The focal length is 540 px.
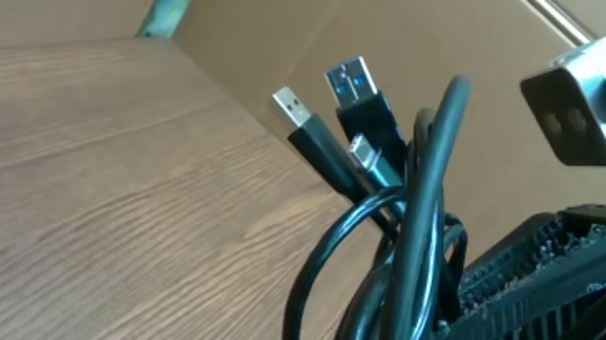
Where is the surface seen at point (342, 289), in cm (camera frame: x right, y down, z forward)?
(5.8, 16.9, 75.6)

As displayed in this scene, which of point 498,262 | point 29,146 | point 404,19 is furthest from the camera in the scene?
point 404,19

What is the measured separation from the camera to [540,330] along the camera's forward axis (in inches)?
6.41

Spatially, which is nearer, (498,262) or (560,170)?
(498,262)

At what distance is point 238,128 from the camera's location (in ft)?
3.02

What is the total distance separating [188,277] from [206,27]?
498 mm

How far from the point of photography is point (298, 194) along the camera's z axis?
875mm

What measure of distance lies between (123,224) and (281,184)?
286 millimetres

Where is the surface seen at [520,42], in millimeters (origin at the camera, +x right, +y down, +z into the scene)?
(306, -181, 736)

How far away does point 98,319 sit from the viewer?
1.757 feet

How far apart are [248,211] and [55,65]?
0.32 m

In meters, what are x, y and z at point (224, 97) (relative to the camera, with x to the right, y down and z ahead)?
(-0.130, -0.125, 0.973)

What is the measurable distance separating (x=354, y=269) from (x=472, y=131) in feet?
0.90

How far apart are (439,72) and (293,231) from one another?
322 mm

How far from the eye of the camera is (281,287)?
696 mm

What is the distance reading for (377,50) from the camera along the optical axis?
0.83 m

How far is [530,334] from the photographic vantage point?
0.535 ft

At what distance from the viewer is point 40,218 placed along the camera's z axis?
0.59m

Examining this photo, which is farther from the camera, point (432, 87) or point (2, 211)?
point (432, 87)

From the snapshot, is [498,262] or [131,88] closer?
[498,262]

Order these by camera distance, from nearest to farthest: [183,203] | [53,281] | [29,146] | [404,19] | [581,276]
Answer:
[581,276] < [53,281] < [29,146] < [183,203] < [404,19]

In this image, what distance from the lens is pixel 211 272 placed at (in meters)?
0.65

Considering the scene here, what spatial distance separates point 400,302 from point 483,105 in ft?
2.44
